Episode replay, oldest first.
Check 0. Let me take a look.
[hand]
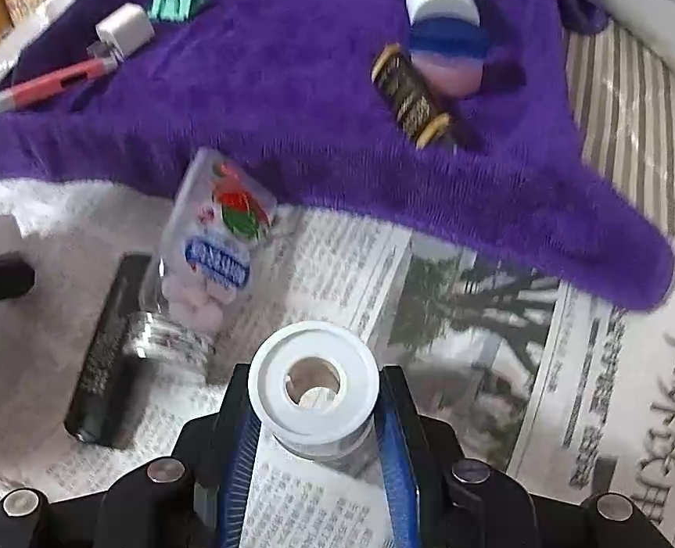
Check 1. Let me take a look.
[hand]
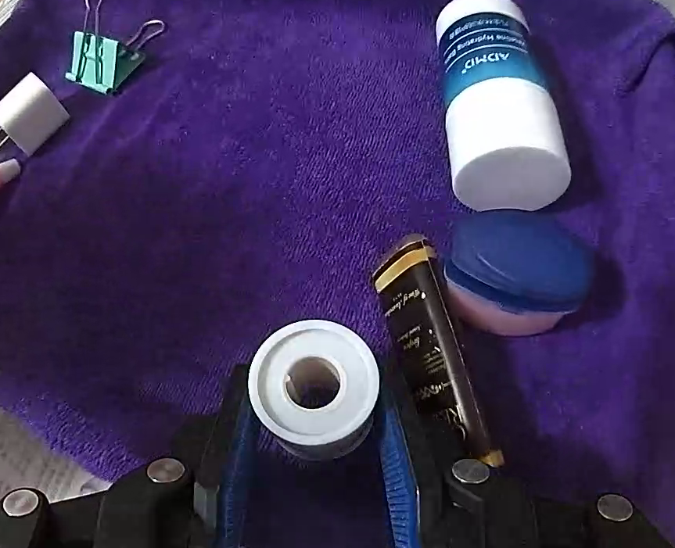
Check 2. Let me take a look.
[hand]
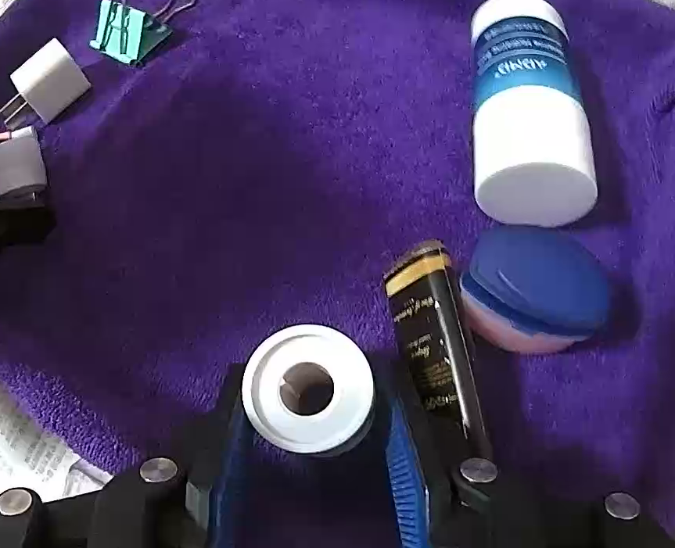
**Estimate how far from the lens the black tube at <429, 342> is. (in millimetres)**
115

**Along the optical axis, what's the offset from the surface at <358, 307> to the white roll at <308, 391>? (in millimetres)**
-27

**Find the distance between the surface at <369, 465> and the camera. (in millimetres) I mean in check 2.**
118

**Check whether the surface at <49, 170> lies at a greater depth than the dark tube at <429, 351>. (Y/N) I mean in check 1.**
Y

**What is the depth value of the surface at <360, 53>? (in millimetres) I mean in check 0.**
234

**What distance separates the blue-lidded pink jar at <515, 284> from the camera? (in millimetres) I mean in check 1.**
103

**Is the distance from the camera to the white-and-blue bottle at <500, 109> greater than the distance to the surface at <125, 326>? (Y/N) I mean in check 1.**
N

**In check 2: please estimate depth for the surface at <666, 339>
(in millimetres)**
101

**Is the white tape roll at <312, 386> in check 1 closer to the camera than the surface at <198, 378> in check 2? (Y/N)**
Y

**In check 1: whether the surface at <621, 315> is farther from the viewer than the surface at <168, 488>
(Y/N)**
Y

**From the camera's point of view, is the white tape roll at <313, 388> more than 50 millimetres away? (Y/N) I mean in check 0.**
Y

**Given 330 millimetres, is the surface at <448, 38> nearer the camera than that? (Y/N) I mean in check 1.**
Y

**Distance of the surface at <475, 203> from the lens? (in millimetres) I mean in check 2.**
143

